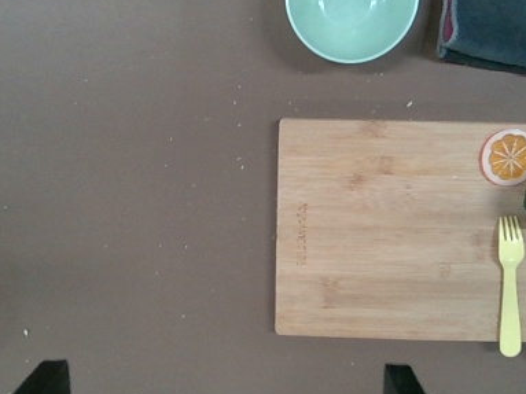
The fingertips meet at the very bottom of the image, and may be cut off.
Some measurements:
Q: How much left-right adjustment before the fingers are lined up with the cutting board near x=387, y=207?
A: 140 millimeters to the right
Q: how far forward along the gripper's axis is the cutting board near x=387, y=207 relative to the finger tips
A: 389 millimeters
